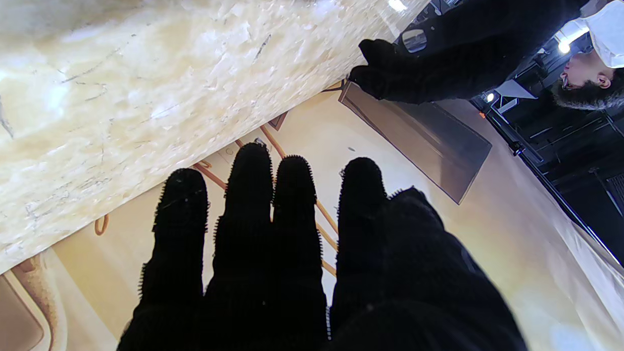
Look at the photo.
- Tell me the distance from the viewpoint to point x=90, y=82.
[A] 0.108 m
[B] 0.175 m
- [B] 0.175 m
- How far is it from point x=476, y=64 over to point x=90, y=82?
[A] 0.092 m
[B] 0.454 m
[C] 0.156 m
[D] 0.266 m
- [D] 0.266 m
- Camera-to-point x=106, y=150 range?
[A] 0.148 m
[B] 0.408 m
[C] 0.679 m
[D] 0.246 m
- [D] 0.246 m
